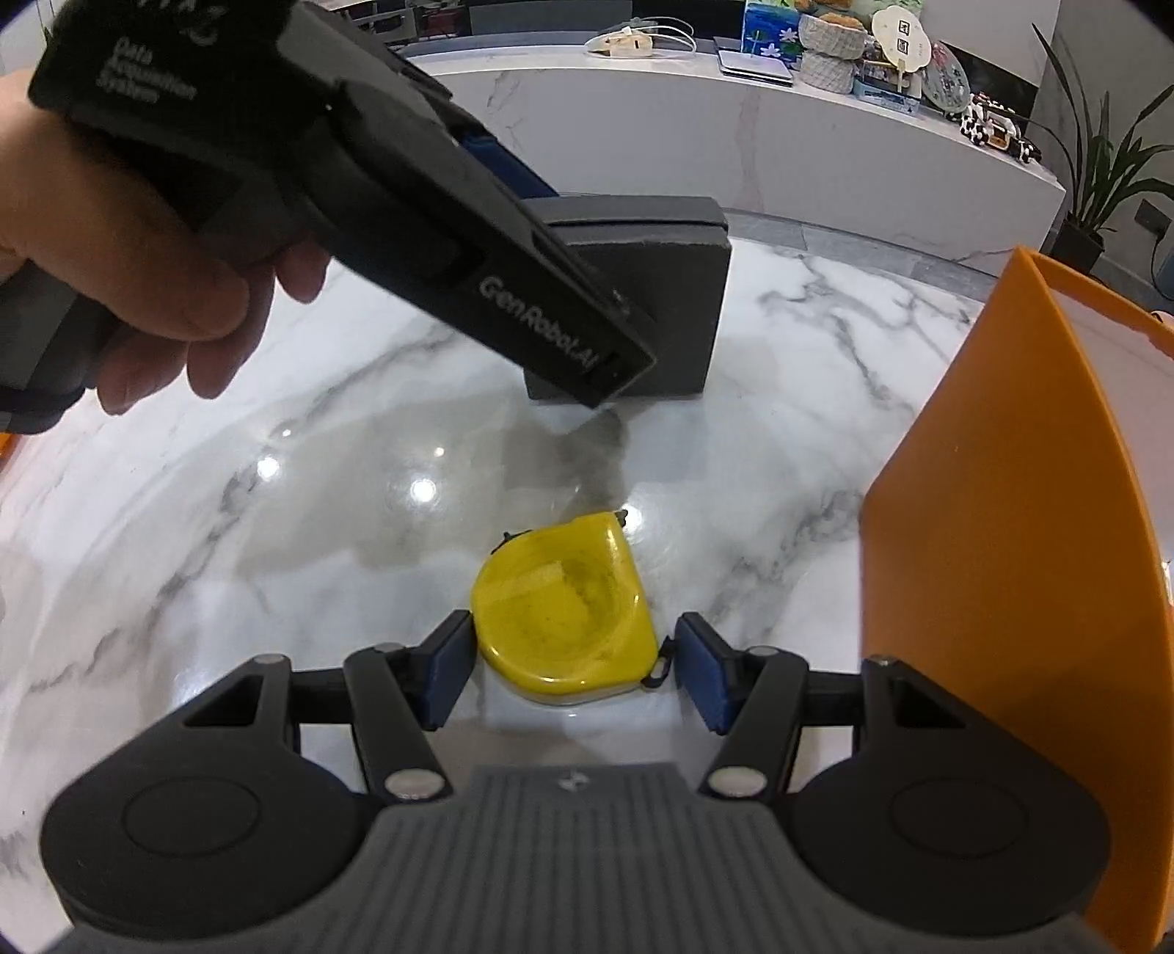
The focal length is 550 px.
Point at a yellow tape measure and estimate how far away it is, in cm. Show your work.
Pixel: (563, 610)
Edges: (540, 528), (588, 701)
Size in the image = sqrt((588 - 540)^2 + (701 - 528)^2) = 180 px
Actual size ≈ 4.5 cm
Distance from the camera = focal length * actual size / size in the image = 550 * 4.5 / 180 = 13.8 cm
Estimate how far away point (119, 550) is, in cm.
18.6
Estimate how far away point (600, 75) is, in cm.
81.8
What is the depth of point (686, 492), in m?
0.194
